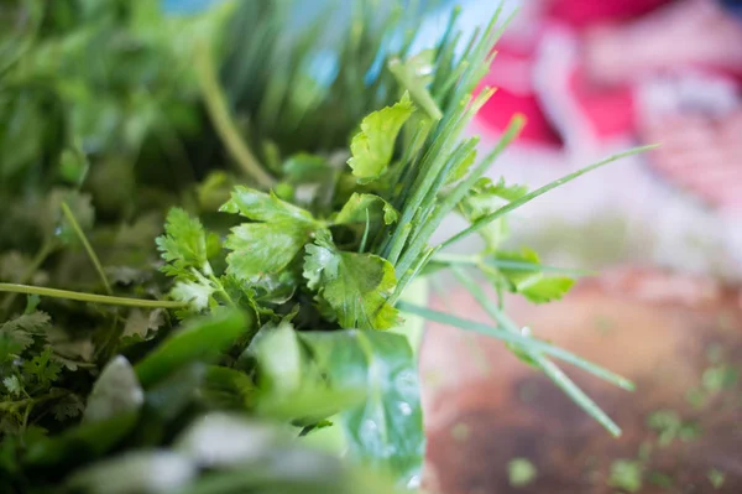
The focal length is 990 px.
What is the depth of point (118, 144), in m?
0.583
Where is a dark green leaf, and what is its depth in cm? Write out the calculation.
Location: (193, 344)
Opposite edges: (137, 375), (246, 316)
Span in the image = sqrt((246 - 137)**2 + (375 - 316)**2) = 124 px
Real span ~ 4.0 cm
Depth = focal length * real span / span in the image = 990 * 4.0 / 124 = 31.9 cm
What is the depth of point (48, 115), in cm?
56.8
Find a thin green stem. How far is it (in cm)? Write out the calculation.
Location: (513, 341)
Opposite edges: (400, 301), (632, 385)
Span in the image = sqrt((632 - 400)**2 + (385 - 301)**2) = 247 px
Real span ~ 9.9 cm
Depth = focal length * real span / span in the image = 990 * 9.9 / 247 = 39.7 cm
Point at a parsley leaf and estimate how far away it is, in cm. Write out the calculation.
Location: (265, 233)
Opposite edges: (229, 273), (292, 204)
Span in the image = sqrt((292 - 229)**2 + (273 - 204)**2) = 93 px
Real span ~ 3.5 cm
Depth = focal length * real span / span in the image = 990 * 3.5 / 93 = 37.3 cm
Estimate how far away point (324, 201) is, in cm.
41.4
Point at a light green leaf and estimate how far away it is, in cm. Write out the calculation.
Location: (296, 379)
Opposite edges: (255, 338), (330, 415)
Span in the image = sqrt((330 - 255)**2 + (415 - 338)**2) = 107 px
Real span ~ 3.4 cm
Depth = focal length * real span / span in the image = 990 * 3.4 / 107 = 31.5 cm
